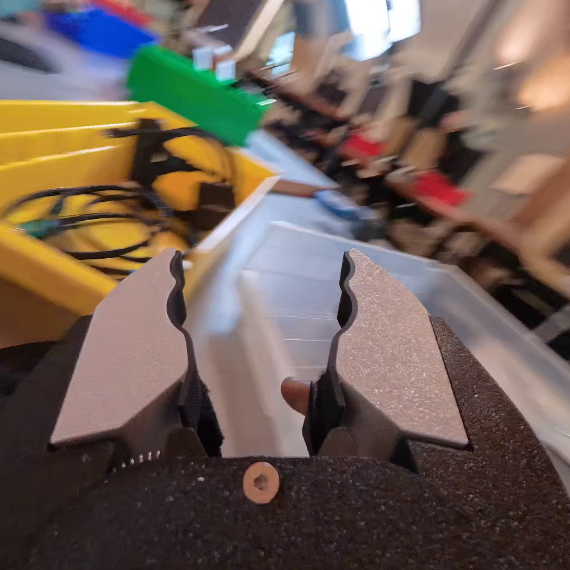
point (410, 359) z distance from camera (millimeters):
80
spatial distance point (477, 92) to point (146, 83) (millimeters):
5105
farther one between point (404, 410) and point (563, 255):
point (563, 255)
